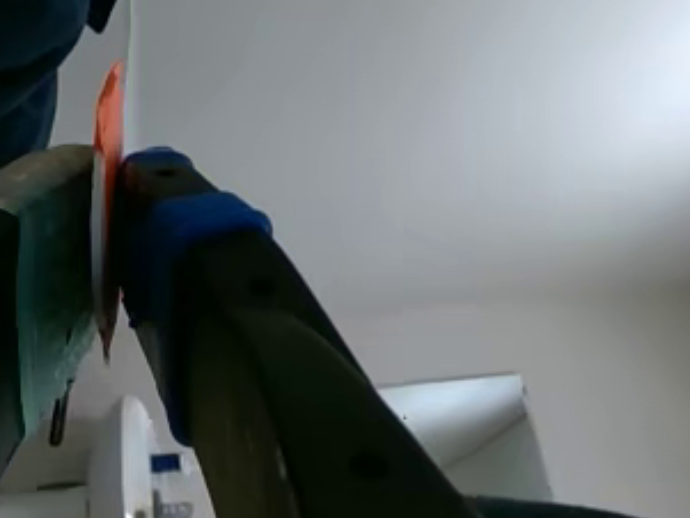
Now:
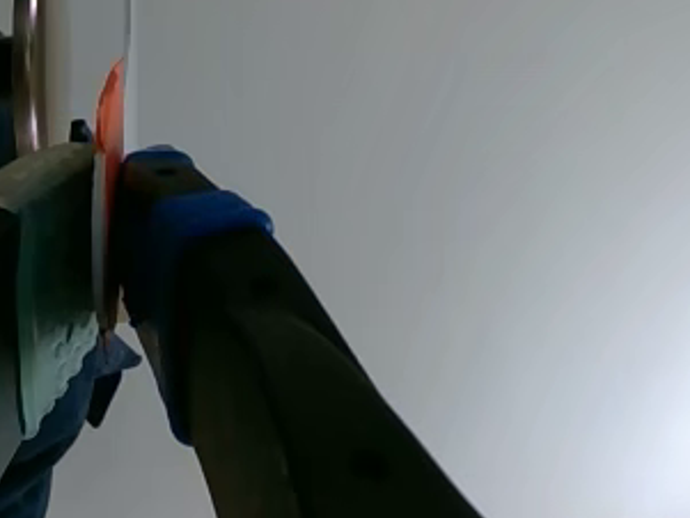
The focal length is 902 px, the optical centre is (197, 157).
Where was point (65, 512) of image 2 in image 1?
[79, 121]
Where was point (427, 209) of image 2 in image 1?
out of view
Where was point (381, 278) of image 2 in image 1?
out of view
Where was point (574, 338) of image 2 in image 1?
out of view
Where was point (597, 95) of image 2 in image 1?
out of view
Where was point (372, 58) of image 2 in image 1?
out of view
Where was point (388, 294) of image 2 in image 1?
out of view
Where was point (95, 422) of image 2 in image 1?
[98, 28]
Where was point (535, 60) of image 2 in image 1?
out of view
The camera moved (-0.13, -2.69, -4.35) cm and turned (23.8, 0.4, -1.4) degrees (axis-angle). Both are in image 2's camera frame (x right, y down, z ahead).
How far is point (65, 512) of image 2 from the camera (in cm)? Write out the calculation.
In image 1: (79, 121)
Lens distortion: small
Corrected for the turn = (79, 121) rotated by (-23.8, -0.4, 1.4) degrees = (60, 509)
Disparity in x = 60 - 65 = -5 px, too small to triangulate
Estimated depth ~ 155.1 cm
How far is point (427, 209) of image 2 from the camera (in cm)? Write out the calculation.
In image 1: out of view, so can't triangulate
Estimated depth ~ 118.4 cm
